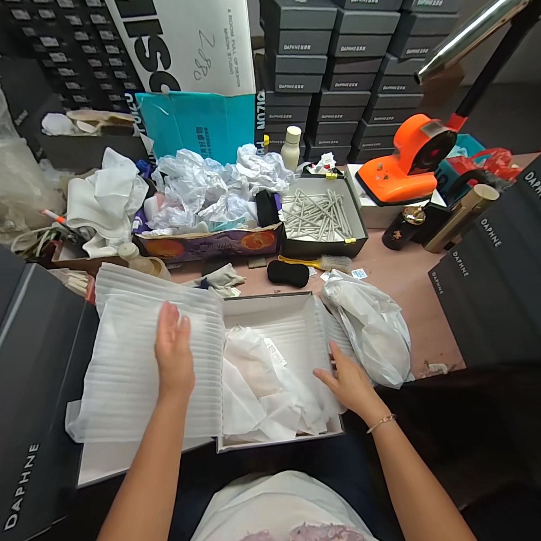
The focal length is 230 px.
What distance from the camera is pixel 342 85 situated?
785 millimetres

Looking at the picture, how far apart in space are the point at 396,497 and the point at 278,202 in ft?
2.158

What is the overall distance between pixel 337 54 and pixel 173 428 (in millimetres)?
1017

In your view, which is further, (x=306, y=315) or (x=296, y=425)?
(x=306, y=315)

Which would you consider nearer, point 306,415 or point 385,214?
point 306,415

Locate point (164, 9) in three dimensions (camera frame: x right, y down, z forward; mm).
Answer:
(-219, -540, 475)

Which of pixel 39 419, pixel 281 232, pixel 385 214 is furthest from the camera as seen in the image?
pixel 385 214

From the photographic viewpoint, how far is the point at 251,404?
0.462m

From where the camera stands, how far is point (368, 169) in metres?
0.768

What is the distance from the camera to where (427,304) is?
680 millimetres

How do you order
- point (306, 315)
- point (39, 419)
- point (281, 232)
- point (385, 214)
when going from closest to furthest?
point (39, 419)
point (306, 315)
point (281, 232)
point (385, 214)

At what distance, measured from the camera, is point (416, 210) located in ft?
2.282

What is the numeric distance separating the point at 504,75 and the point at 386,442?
223.9 cm

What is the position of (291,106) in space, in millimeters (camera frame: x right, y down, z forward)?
(74, -585, 821)

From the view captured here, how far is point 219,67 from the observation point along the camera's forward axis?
0.557 m

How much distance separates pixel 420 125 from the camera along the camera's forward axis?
0.653 metres

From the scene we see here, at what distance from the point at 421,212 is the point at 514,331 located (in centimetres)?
37.1

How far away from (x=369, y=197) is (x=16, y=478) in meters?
0.928

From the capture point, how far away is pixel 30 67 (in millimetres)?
793

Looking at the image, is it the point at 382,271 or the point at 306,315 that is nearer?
the point at 306,315

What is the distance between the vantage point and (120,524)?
26.6 cm

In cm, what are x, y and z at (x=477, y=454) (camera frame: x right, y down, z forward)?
(73.7, 65.4, 81.7)

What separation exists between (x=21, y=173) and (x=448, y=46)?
104.7 centimetres
